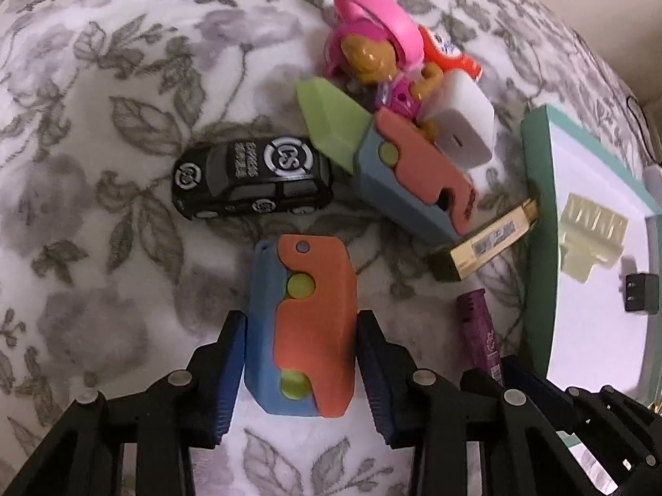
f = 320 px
Input: Can I get the width of the black toy car?
1: 59 mm 2: 32 mm 3: 17 mm 4: 109 mm
Output: 2
Input: dist the black toy car at pixel column 277, row 174 to the floral cloth at pixel column 46, row 266?
1: 127 mm 2: 225 mm
Output: 1
Input: What's the distance to the floral cloth from the camera position?
1: 181 mm 2: 124 mm
Output: 2
